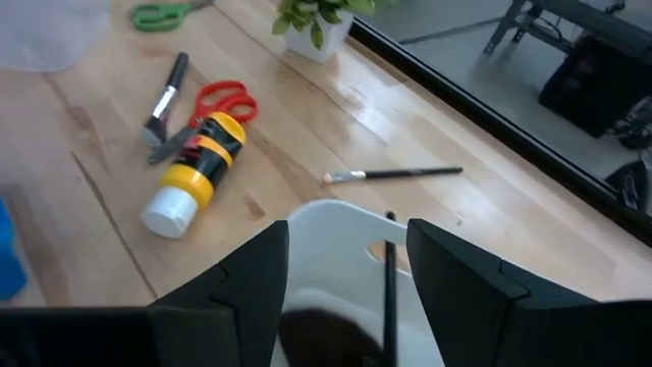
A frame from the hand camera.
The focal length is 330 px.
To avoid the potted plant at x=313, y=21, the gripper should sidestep right.
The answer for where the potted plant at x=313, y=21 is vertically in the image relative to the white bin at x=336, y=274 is up.
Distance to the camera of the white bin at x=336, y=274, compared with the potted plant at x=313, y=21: closer.
